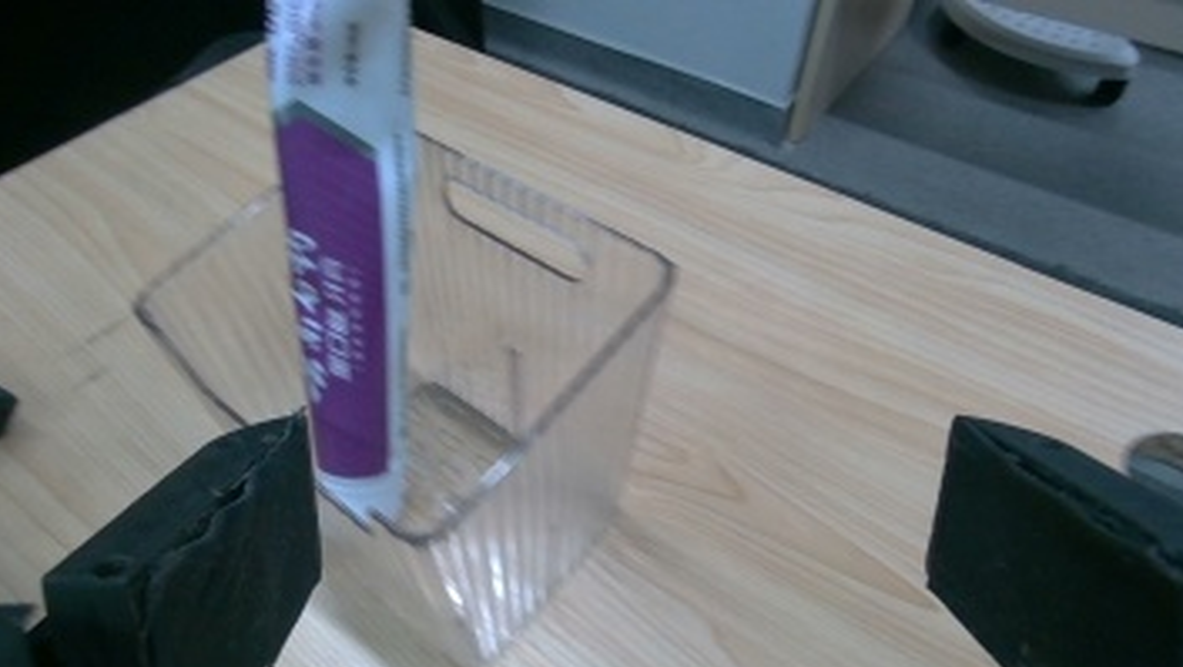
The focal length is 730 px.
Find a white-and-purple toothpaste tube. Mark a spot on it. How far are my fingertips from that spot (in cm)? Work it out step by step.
Where the fingertips would meet: at (619, 444), depth ≈ 11.2 cm
White-and-purple toothpaste tube: at (340, 41), depth ≈ 18.1 cm
Forward = object depth − fingertip depth = 18.1 − 11.2 = 6.9 cm
Right of the fingertips ≈ -6.4 cm
Down from the fingertips ≈ -9.6 cm
Distance = √(forward² + right² + down²) = √(6.9² + (-6.4)² + (-9.6)²) = 13.4 cm
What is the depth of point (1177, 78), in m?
1.526
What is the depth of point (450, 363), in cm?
28.1
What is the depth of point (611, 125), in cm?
41.5
